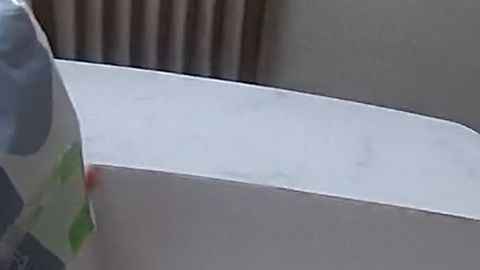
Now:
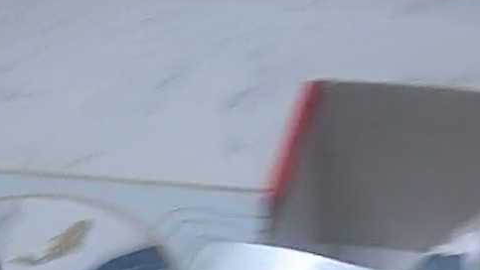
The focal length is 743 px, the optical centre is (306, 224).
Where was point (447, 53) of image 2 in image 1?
[271, 149]
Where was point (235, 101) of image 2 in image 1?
hidden
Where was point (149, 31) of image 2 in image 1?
out of view
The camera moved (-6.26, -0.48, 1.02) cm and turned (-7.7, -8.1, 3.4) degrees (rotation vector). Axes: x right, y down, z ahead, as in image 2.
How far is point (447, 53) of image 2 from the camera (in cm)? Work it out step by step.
Same point in image 1: (271, 149)
Lens distortion: too large to triangulate
Depth ≈ 57.0 cm
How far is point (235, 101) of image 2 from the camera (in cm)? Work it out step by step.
Same point in image 1: hidden, so can't triangulate
Depth ≈ 53.5 cm
